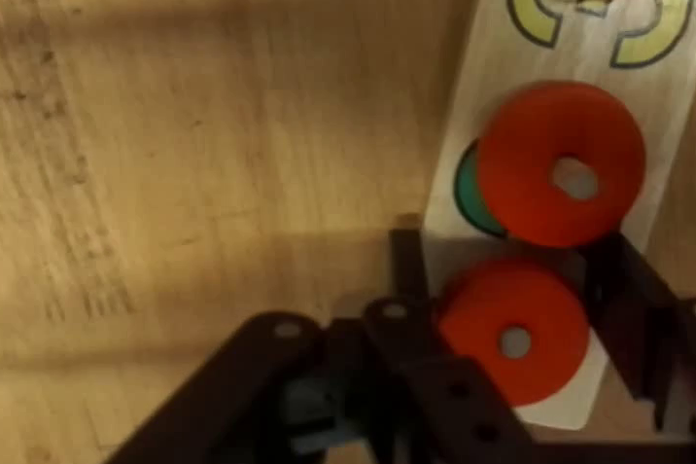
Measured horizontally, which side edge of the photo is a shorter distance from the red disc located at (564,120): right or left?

Right.

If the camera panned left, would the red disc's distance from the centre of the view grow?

Yes.

